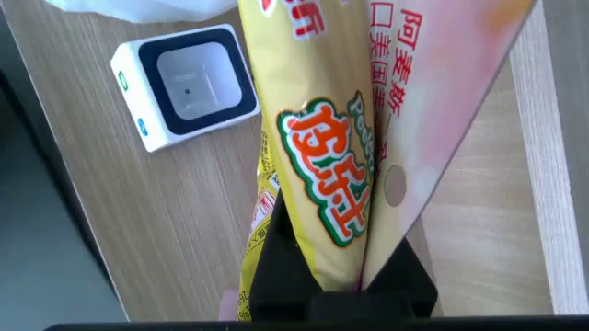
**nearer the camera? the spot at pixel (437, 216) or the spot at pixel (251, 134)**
spot at pixel (251, 134)

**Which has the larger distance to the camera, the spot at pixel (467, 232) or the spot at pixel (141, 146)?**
spot at pixel (467, 232)

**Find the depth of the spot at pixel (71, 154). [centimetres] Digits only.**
25.8

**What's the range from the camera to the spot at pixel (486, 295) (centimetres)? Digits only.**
42.9

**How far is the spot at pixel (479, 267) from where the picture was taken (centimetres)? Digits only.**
42.2

